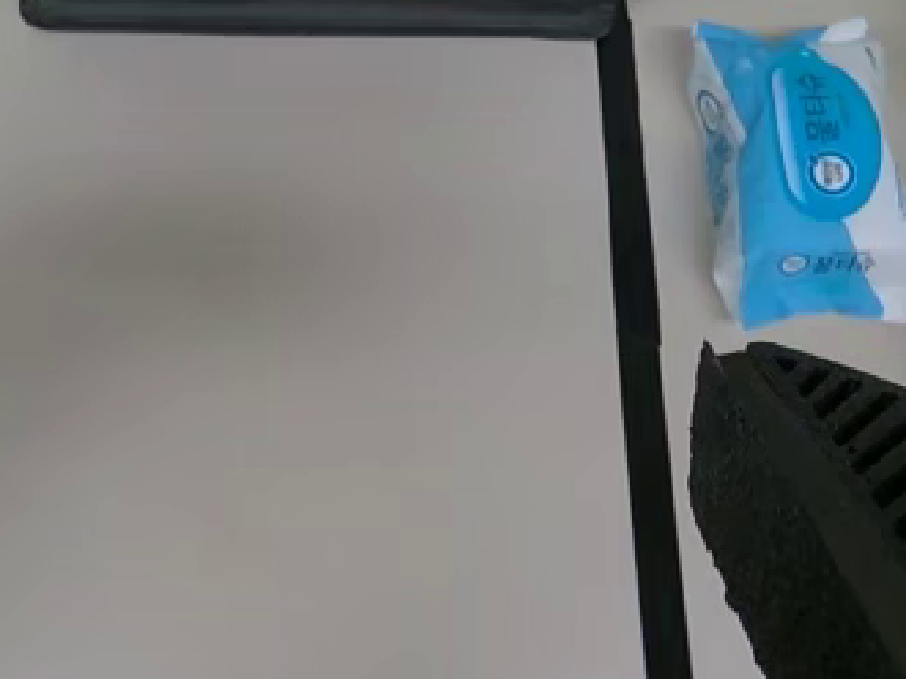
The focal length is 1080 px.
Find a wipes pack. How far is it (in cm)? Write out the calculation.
Position in the image: (822, 234)
Edge pixels: (711, 186), (893, 162)
Size in pixels = sqrt((893 - 711)^2 + (186 - 162)^2) = 184 px
Physical size: about 7.5 cm
Distance = focal length * physical size / size in pixels = 1080 * 7.5 / 184 = 44.0 cm
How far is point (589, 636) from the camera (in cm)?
42.1
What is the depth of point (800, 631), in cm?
8.7
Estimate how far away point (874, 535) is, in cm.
8.2
